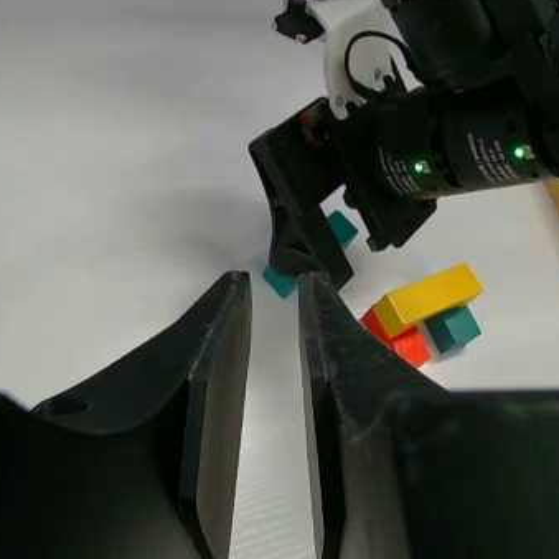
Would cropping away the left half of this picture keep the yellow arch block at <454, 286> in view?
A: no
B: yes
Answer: B
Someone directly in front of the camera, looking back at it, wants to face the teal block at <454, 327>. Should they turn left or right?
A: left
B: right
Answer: A
